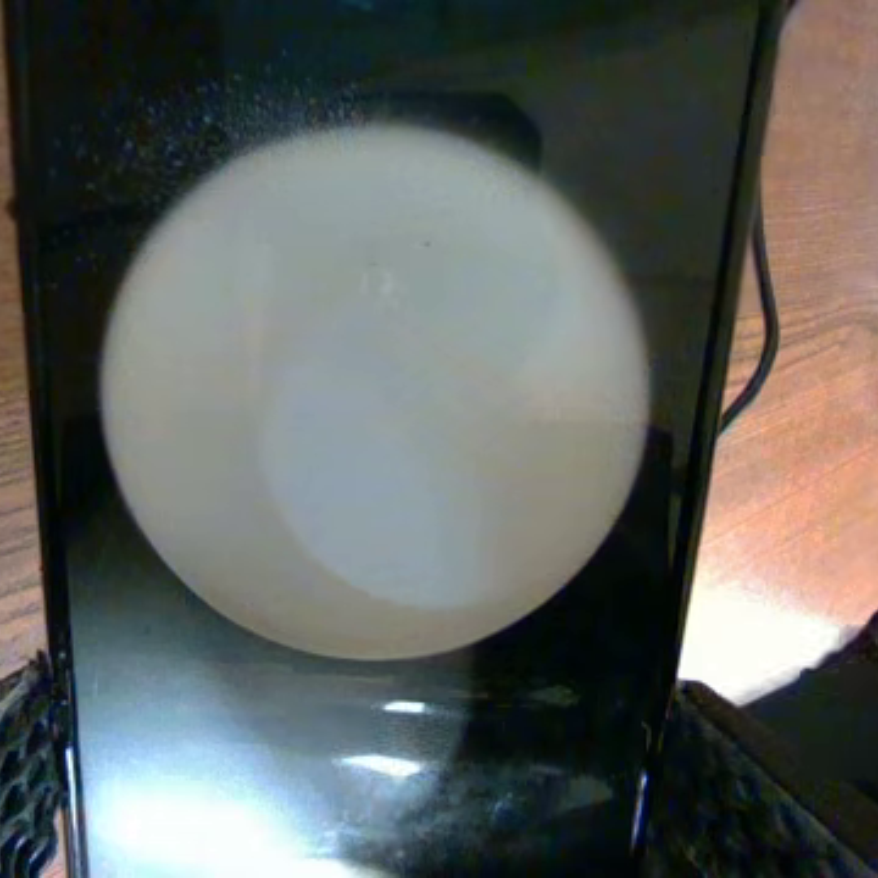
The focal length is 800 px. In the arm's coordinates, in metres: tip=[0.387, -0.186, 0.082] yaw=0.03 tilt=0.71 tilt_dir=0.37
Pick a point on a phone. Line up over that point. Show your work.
Phone: at (371, 747)
Spot straight below the gripper: (363, 721)
Offset right in the image ≈ 0.001 m
Offset up in the image ≈ -0.004 m
Image right, in the arm's axes = (cos(yaw), sin(yaw)) = (cos(0.03), sin(0.03)) = (1.000, 0.030)
Image up, in the arm's axes = (-sin(yaw), cos(yaw)) = (-0.030, 1.000)
Move = offset right × image right + offset up × image up = 0.001 × (1.000, 0.030) + (-0.004) × (-0.030, 1.000) = (0.001, -0.004) m
Target = tip + move = (0.387, -0.186) + (0.001, -0.004) = (0.388, -0.190) m
Distance to move = √(0.001² + (-0.004)²) = 0.004 m
Lined up before moving (within 0.02 m)? 0.004 < 0.02, so yes
